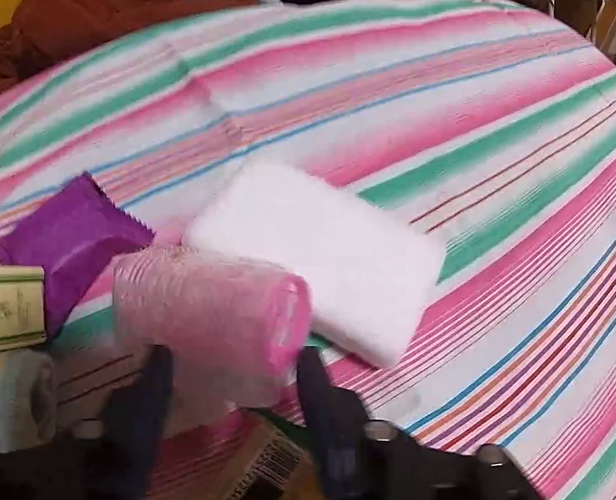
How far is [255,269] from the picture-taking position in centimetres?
11.7

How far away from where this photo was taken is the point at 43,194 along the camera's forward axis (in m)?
0.171

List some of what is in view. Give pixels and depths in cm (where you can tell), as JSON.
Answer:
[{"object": "purple packet", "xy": [76, 247], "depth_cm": 14.2}, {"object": "pink mesh roller", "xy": [215, 317]}]

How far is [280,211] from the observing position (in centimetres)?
15.8

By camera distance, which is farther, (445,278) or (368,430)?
(445,278)

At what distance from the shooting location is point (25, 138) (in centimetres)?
18.9

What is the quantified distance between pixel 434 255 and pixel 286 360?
3.13 inches

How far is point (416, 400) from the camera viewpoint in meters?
0.145

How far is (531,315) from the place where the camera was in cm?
16.6

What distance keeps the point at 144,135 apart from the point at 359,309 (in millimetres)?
149

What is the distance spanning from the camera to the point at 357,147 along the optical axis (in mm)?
203

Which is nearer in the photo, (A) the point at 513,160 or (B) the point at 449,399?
(B) the point at 449,399

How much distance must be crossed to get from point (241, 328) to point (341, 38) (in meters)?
0.223

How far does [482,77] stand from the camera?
0.248 m

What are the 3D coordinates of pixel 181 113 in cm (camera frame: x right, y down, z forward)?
(-7.0, -7.9, 20.5)

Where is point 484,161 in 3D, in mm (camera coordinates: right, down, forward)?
(106, -51, 209)

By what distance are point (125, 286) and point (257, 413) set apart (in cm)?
6.6

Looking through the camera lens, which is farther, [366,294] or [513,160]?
[513,160]
